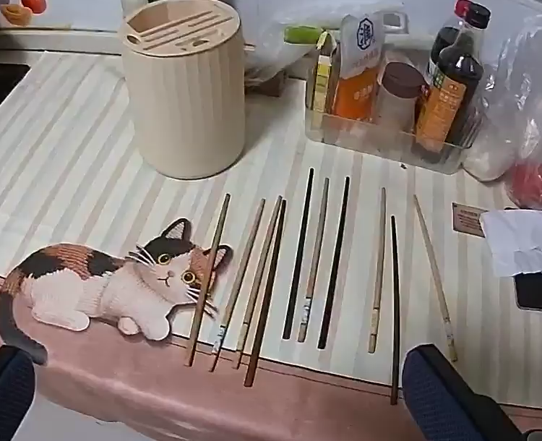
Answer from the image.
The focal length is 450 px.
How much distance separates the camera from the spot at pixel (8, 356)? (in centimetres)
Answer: 9.4cm.
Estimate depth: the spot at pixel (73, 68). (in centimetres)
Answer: 73.1cm.
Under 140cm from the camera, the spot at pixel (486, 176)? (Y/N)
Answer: Y.
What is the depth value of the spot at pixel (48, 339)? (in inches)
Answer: 17.8in.
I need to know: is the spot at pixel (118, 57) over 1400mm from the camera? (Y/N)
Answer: N.
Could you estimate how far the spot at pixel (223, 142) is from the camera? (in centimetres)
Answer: 55.9cm.
